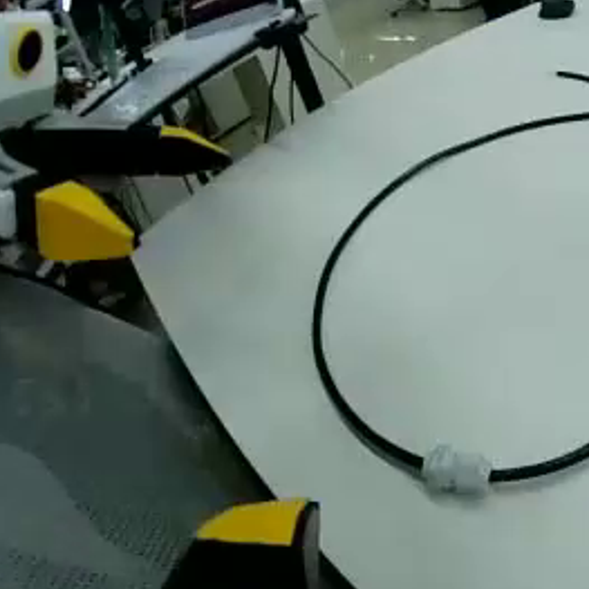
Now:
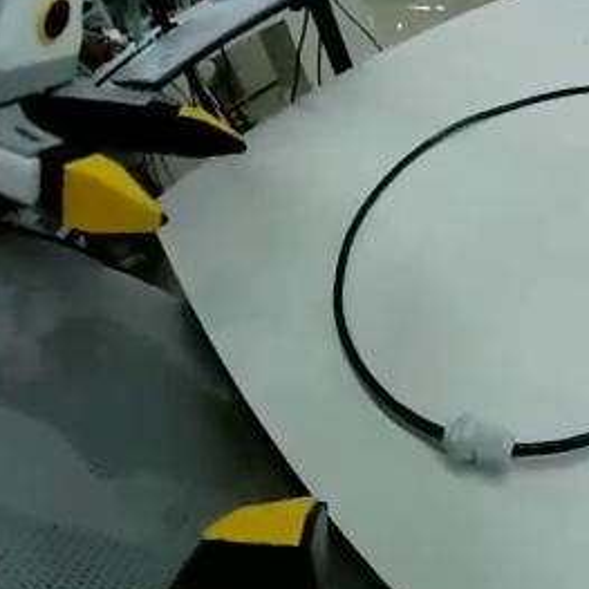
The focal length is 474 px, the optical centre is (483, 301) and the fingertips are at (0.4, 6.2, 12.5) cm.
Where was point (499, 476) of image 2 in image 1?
[478, 502]
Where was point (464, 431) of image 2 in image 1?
[442, 460]
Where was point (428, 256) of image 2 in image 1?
[403, 293]
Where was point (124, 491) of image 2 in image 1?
[110, 527]
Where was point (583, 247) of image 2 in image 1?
[551, 277]
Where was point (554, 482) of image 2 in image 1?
[531, 506]
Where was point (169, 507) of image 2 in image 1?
[154, 545]
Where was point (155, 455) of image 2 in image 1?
[140, 492]
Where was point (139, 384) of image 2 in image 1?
[124, 422]
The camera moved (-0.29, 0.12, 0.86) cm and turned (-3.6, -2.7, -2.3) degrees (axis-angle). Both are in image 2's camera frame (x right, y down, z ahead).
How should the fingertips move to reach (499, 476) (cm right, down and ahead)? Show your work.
Same point in image 1: (478, 502)
Lens distortion: too large to triangulate
Depth ≈ 21.3 cm
Right of the camera ≈ 0.8 cm
Down from the camera ≈ 8.3 cm
From the fingertips = (right, down, depth) − fingertips = (0.8, 8.3, 21.3) − (0.4, 6.2, 12.5) = (0.4, 2.1, 8.8) cm
Would closing now pinch that exact spot? no
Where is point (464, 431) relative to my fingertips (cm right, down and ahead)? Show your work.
Same point in image 1: (442, 460)
Lens distortion: small
Corrected for the turn = (442, 460) rotated by (3.6, 2.7, 2.3) degrees = (459, 426)
Shift in x = 459 − 464 = -5 px, too small to triangulate
Depth ≈ 21.4 cm
Right of the camera = (x − centre x) × depth / focal length = (464 − 483) × 21.4 / 474 = -0.9 cm
Down from the camera = (y − centre y) × depth / focal length = (431 − 301) × 21.4 / 474 = 5.9 cm
From the fingertips = (right, down, depth) − fingertips = (-0.9, 5.9, 21.4) − (0.4, 6.2, 12.5) = (-1.3, -0.3, 8.9) cm
Would closing now pinch that exact spot? no
